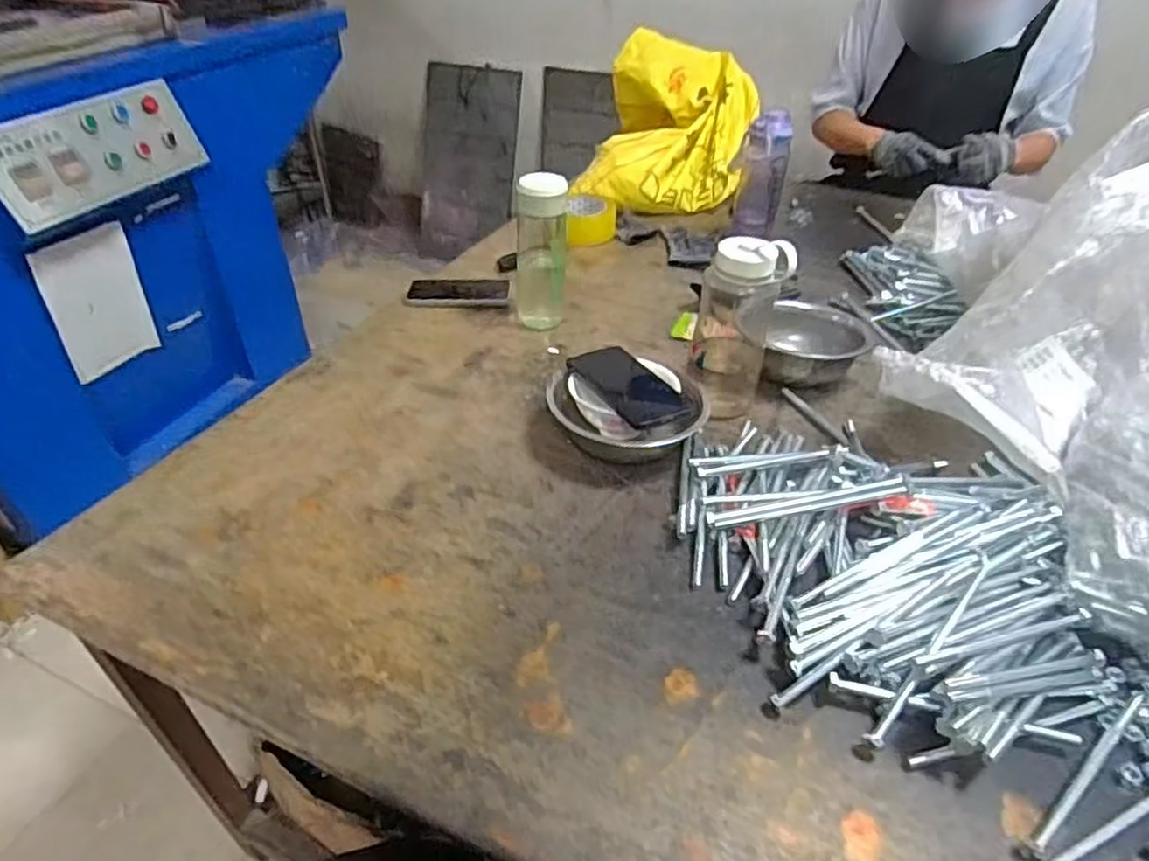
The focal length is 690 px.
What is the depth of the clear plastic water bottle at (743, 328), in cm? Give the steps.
Edge pixels: (767, 239), (710, 416)
True span ~ 22.3 cm
Apparent span = sqrt((767 - 710)**2 + (416 - 239)**2) = 186 px
Depth = focal length * true span / apparent span = 690 * 22.3 / 186 = 82.7 cm
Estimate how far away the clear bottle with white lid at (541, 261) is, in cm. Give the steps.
Edge pixels: (542, 171), (539, 331)
True span ~ 22.7 cm
Apparent span = sqrt((542 - 539)**2 + (331 - 171)**2) = 160 px
Depth = focal length * true span / apparent span = 690 * 22.7 / 160 = 97.9 cm
